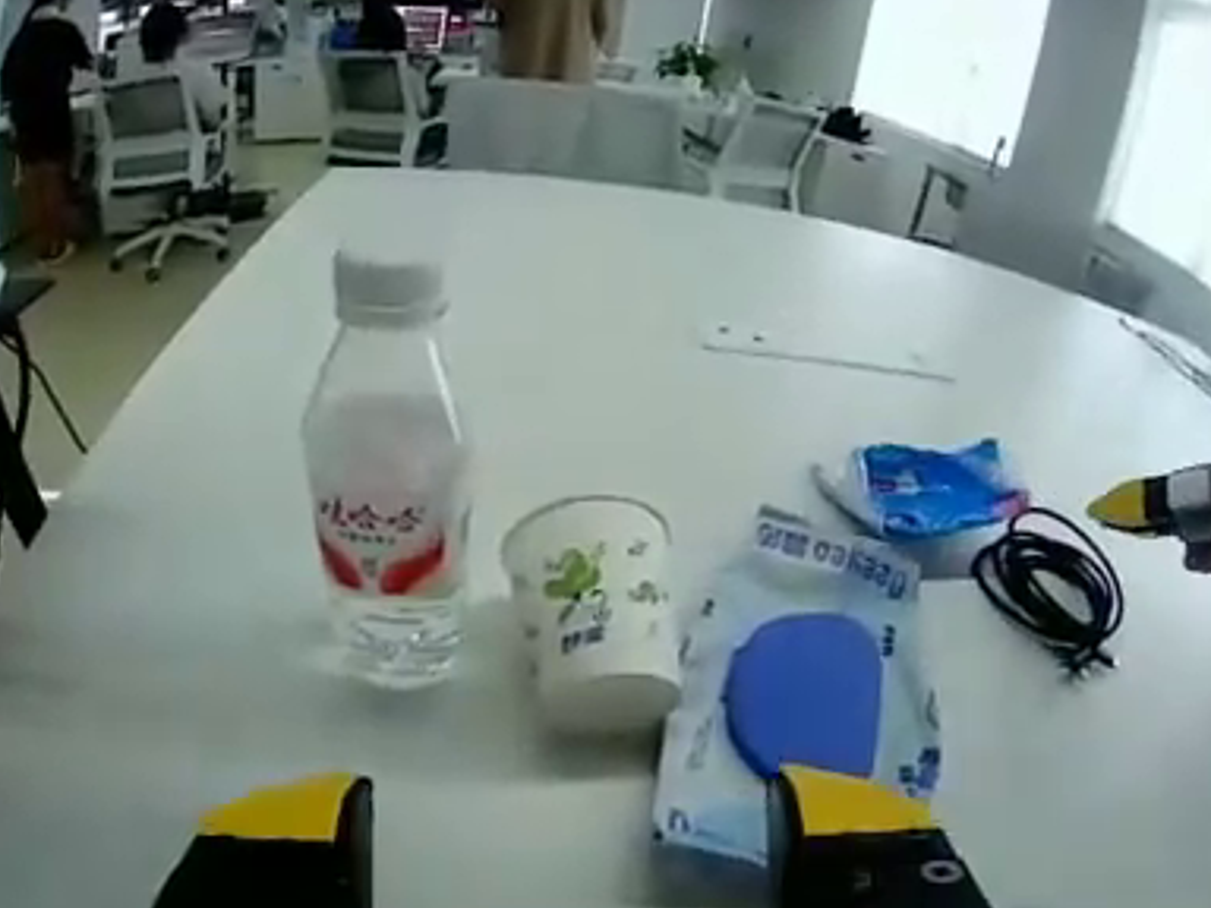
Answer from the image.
Which object, the white table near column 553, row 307 or the small blue packet, has more distance to the camera? Reply in plain English.
Farther: the white table
Grasp planning: width of the paper cup? Reply in plain English.
Roughly 58mm.
Actual length of the paper cup, please. Reply in plain English.
around 94mm
Give me the range from the camera to the paper cup. Reply in plain English.
Maybe 236mm.
distance camera the blue-and-white wipes pack
Reply in plain English.
Somewhere near 263mm.
